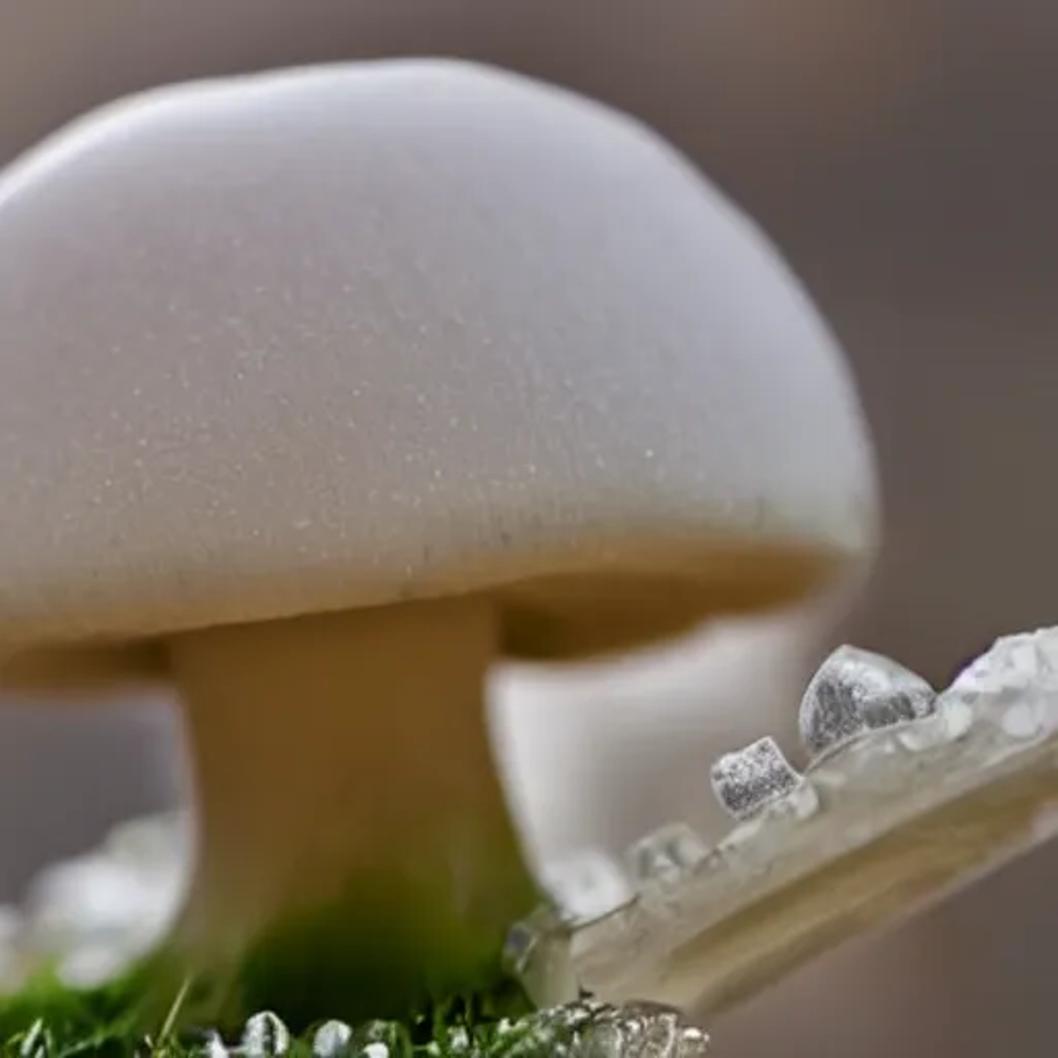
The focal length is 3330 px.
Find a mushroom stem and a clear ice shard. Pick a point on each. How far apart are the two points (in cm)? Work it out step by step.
Mushroom stem: at (350, 808), depth ≈ 21.7 cm
Clear ice shard: at (860, 699), depth ≈ 19.8 cm
Offset across the image ≈ 3.2 cm
Depth offset = 21.7 - 19.8 = 1.9 cm
Distance = √(offset across the image² + depth offset²) = √(3.2² + 1.9²) = 3.7 cm
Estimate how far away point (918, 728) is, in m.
0.197
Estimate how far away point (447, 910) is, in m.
0.216
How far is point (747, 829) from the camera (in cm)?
20.1
